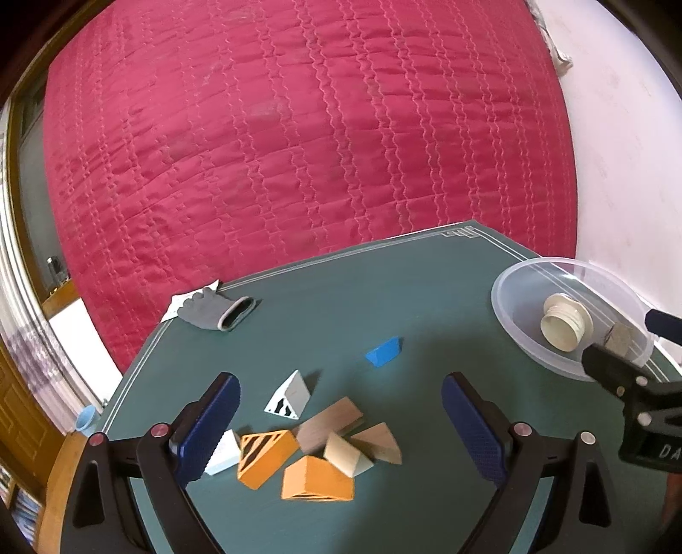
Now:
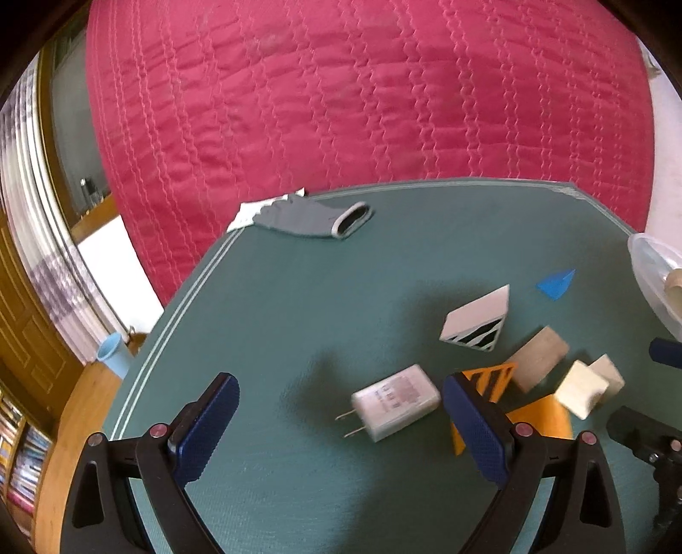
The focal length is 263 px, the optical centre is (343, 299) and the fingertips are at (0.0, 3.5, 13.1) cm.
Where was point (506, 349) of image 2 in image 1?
[309, 417]
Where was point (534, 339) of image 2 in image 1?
[327, 409]
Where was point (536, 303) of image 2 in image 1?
[355, 373]
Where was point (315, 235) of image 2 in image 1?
[210, 329]
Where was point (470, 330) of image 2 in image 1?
[274, 405]
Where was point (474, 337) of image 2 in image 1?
[280, 409]
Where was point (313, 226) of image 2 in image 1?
[211, 320]
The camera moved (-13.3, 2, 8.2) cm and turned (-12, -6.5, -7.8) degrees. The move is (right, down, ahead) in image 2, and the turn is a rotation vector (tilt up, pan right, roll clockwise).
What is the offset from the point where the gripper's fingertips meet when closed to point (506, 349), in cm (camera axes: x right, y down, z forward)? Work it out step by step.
In image 1: (309, 417)
Lens distortion: too large to triangulate
Depth: about 16.3 cm
Right of the camera: about 11.9 cm
Down from the camera: about 3.7 cm
From the fingertips = (right, down, depth) - fingertips = (11.9, 3.7, 16.3) - (0.0, 3.5, 13.1) = (11.9, 0.2, 3.2) cm
If I closed now, would that point be between the fingertips? no
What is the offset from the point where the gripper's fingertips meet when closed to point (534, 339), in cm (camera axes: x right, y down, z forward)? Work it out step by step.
In image 1: (327, 409)
Lens distortion: too large to triangulate
Depth: about 14.7 cm
Right of the camera: about 13.4 cm
Down from the camera: about 2.8 cm
From the fingertips = (right, down, depth) - fingertips = (13.4, 2.8, 14.7) - (0.0, 3.5, 13.1) = (13.4, -0.7, 1.6) cm
If I closed now, would that point be between the fingertips? no
